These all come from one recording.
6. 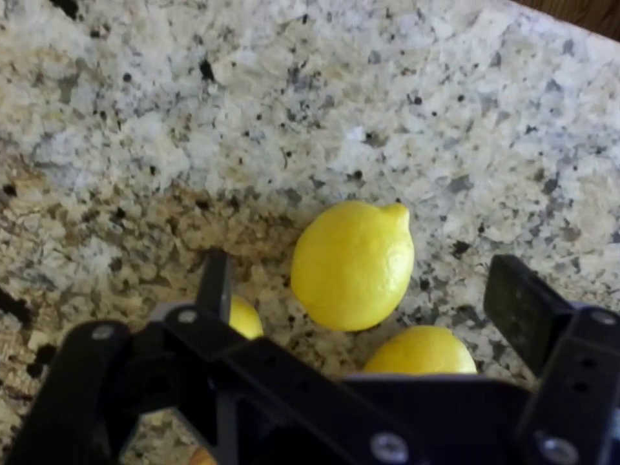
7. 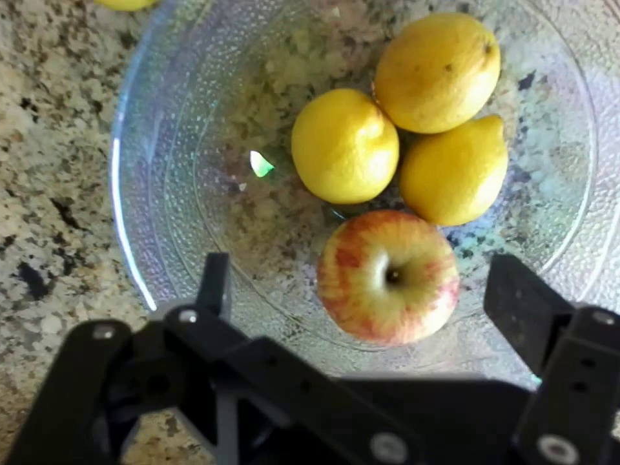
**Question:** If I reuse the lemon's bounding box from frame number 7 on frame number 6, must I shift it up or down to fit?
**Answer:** down

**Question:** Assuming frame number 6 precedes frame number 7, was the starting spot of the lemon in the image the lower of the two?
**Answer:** yes

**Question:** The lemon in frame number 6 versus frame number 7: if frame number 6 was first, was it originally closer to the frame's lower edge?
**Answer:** yes

